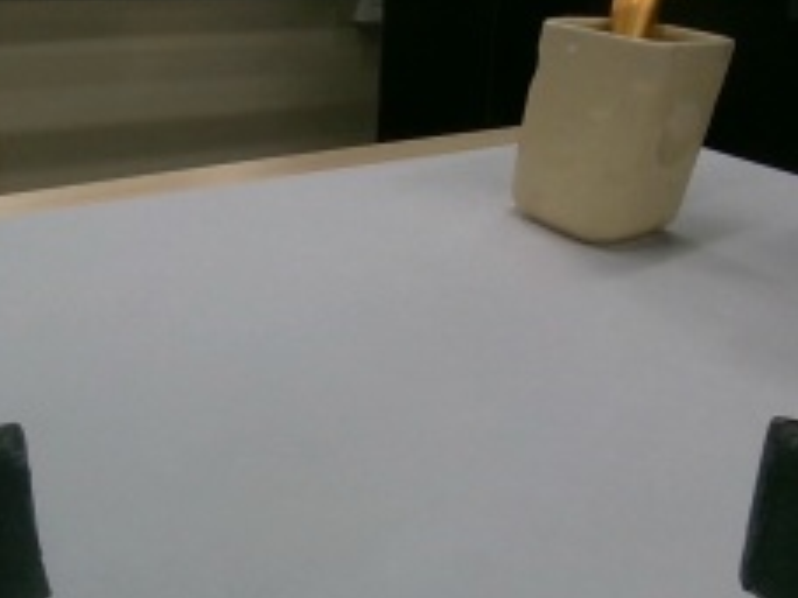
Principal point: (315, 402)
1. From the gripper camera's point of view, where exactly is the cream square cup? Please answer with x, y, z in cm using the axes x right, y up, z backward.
(15.6, 15.6, -38.8)
